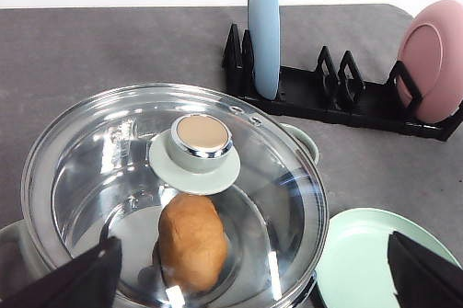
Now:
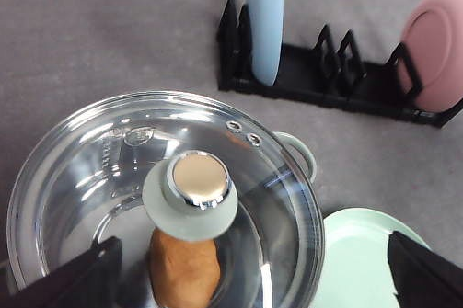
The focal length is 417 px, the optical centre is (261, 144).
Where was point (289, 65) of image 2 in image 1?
[292, 86]
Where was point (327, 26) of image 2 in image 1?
[325, 47]
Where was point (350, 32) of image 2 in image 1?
[347, 52]
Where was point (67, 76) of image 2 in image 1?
[83, 96]
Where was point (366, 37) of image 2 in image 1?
[365, 63]
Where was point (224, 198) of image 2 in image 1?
[225, 153]
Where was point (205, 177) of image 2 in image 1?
[208, 136]
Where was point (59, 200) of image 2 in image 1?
[71, 178]
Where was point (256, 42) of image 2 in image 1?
[257, 55]
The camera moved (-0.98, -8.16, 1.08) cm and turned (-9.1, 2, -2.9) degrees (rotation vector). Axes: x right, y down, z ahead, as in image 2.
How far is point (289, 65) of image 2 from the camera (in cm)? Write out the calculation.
Match in image 1: (292, 86)
Lens distortion: small
Corrected for the turn = (292, 86) rotated by (9.1, -2, 2.9) degrees = (283, 18)
Shift in y = 18 - 65 = -47 px
Pixels from centre = 18 - 144 = -126 px
Depth = (focal length * move down - pixels from centre * move ahead) / shift = (417 * (-8.16) - (-126) * 1.08) / (-47) = (-3402.72 - (-136.08)) / (-47) = -3266.64 / (-47) = 69.5 cm
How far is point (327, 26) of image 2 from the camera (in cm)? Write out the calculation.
Match in image 1: (325, 47)
Lens distortion: small
Corrected for the turn = (325, 47) rotated by (9.1, -2, 2.9) degrees = (320, -22)
Shift in y = -22 - 26 = -48 px
Pixels from centre = -22 - 144 = -166 px
Depth = (focal length * move down - pixels from centre * move ahead) / shift = (417 * (-8.16) - (-166) * 1.08) / (-48) = (-3402.72 - (-179.28)) / (-48) = -3223.44 / (-48) = 67.2 cm
